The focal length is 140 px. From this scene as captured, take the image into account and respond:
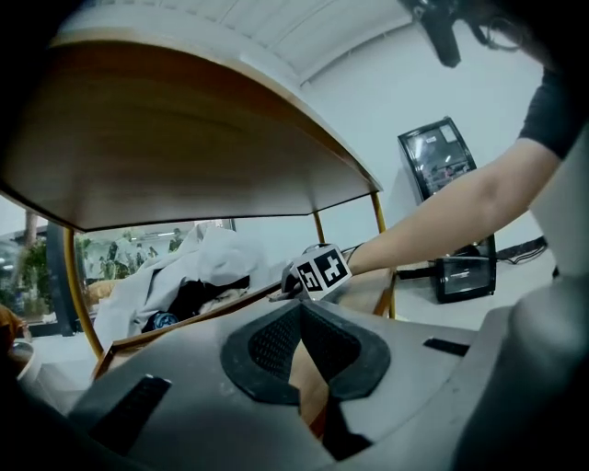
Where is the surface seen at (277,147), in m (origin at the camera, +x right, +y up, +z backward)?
(-0.017, 0.072, -0.105)

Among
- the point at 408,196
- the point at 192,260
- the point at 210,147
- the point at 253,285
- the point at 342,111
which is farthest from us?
the point at 342,111

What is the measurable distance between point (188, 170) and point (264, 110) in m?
0.088

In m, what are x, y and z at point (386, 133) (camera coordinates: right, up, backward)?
(0.811, 0.919, -0.985)

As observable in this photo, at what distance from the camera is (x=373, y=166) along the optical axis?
3.637 feet

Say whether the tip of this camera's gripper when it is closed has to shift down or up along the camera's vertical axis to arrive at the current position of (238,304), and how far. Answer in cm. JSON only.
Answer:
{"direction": "down", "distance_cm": 11.2}

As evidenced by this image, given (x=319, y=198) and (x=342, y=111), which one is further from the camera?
(x=342, y=111)

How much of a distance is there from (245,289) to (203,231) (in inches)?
11.72

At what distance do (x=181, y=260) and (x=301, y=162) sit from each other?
46.5cm

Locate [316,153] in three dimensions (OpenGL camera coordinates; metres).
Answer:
(0.018, 0.079, -0.124)

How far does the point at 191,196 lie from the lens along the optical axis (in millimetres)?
150

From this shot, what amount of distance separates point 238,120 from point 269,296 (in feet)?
1.174

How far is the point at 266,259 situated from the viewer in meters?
0.559

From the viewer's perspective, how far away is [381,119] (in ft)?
3.203

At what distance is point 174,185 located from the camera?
0.112m

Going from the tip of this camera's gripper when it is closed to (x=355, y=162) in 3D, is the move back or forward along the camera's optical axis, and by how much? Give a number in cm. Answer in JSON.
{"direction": "forward", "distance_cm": 4.6}

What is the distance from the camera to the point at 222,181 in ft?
0.460

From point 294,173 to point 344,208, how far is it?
1118mm

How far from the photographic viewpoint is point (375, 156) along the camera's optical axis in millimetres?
1081

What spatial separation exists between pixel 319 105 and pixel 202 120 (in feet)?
6.528

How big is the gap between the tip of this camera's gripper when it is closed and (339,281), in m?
0.122

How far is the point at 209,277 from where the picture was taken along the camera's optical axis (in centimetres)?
36.4

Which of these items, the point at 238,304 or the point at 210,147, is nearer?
the point at 210,147

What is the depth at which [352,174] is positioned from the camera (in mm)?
199

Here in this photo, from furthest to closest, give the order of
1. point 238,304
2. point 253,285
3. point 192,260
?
point 253,285
point 192,260
point 238,304

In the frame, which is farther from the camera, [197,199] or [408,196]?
[408,196]

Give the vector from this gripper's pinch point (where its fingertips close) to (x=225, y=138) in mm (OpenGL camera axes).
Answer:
(-57, 119, 32)
